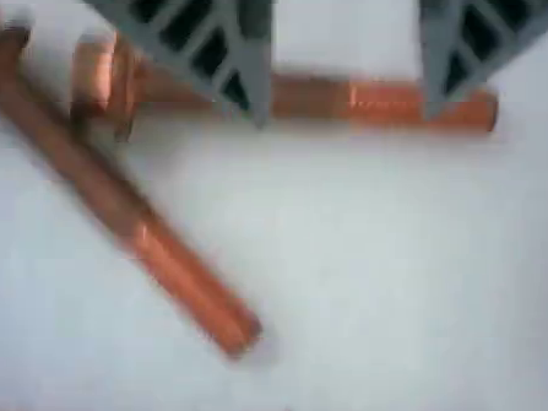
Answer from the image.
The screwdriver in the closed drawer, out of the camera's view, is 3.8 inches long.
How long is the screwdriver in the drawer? The screwdriver in the drawer is 3.8 inches long.
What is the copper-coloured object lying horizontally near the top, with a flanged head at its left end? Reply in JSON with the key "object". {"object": "bolt"}
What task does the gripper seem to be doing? Possibly picking up a bolt
Report the depth value at the spot at (68,49). (Unit: cm) 24.2cm
The spot at (340,204) from the spot at (428,295), distance? (Unit: cm) 5.4cm
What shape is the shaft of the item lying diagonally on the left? It is a long, straight cylinder.
How much distance separates the camera from the bolt at (330,97)? (Unit: cm) 22.9cm
Estimate the distance between the camera and the spot at (243,247). (Unit: cm) 24.5cm
